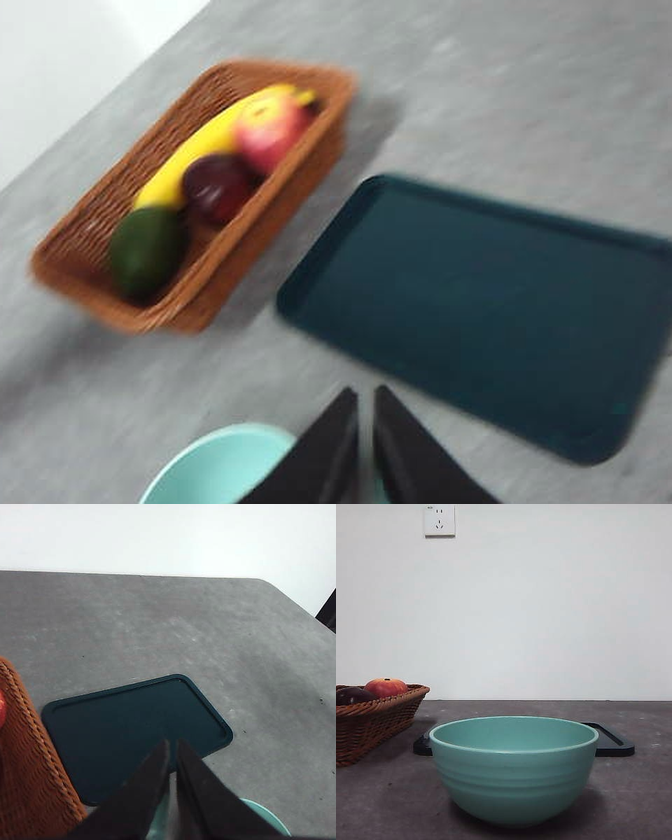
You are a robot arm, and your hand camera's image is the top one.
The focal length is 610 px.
How wide do my fingers need to spread to hold the dark-green avocado at <145, 250>? Tell me briefly.
0.060 meters, roughly.
How long is it, the dark-green avocado at <145, 250>? Answer in a sentence.
I'd guess 0.084 meters.
distance camera the bowl at <194, 501>
Tell me briefly.
Roughly 0.376 meters.
Compute the depth of the banana at <209, 147> in camera coordinates. Answer in a sentence.
The banana at <209, 147> sits about 0.562 meters away.
